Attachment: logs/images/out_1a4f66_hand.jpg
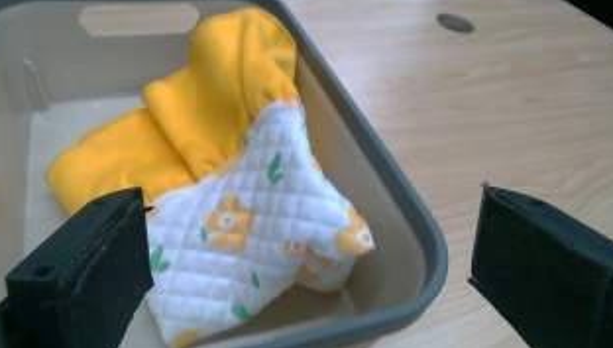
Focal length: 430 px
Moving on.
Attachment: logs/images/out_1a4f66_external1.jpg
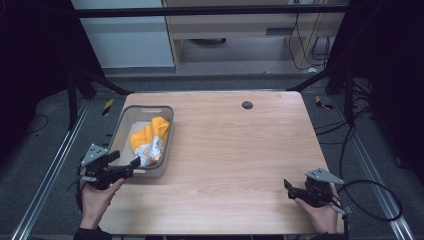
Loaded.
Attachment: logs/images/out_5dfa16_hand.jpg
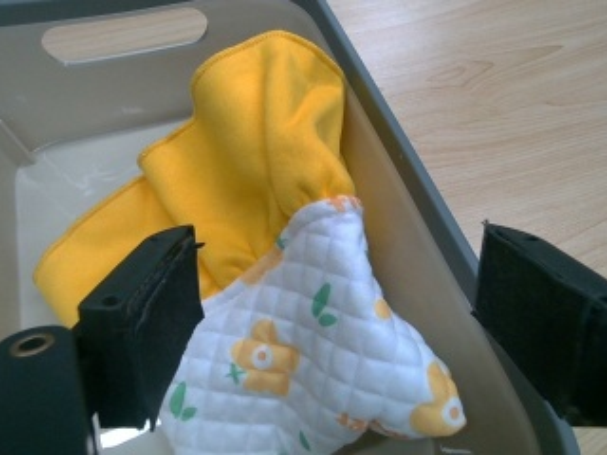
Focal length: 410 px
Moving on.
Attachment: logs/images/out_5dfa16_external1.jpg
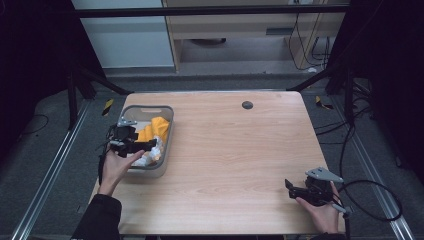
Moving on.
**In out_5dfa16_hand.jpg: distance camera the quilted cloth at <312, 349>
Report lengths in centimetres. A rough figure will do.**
15 cm.

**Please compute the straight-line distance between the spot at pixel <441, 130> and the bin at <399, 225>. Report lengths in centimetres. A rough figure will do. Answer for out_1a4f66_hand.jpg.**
21 cm.

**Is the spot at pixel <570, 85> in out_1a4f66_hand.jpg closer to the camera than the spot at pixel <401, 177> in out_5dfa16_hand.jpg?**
No.

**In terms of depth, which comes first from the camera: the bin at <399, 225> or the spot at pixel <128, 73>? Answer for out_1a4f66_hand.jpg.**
The bin at <399, 225>.

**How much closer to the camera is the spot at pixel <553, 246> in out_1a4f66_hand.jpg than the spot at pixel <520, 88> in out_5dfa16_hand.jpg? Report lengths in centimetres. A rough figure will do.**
24 cm.

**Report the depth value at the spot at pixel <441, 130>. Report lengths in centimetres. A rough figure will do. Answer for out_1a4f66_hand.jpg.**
39 cm.

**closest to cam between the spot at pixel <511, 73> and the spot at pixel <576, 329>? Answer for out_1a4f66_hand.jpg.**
The spot at pixel <576, 329>.

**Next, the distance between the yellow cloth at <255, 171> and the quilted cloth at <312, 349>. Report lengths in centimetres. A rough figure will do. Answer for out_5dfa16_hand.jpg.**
7 cm.

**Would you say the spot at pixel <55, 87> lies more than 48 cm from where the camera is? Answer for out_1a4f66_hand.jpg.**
No.

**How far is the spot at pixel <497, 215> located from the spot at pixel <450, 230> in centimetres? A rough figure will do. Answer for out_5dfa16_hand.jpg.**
13 cm.

